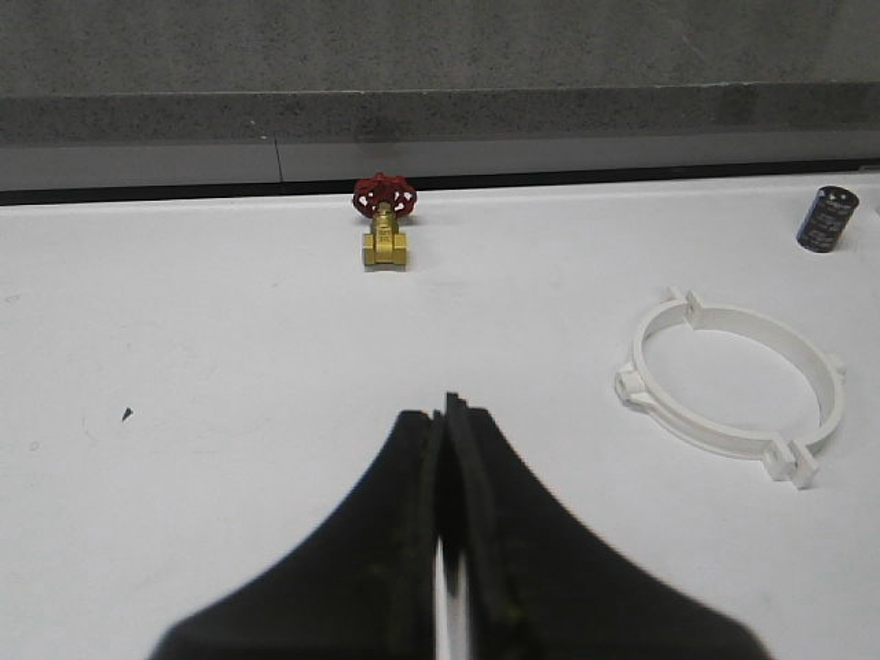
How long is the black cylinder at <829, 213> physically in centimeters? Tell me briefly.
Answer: 5.1 cm, roughly.
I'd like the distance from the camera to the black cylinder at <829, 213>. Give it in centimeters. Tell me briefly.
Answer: Close to 51.7 cm.
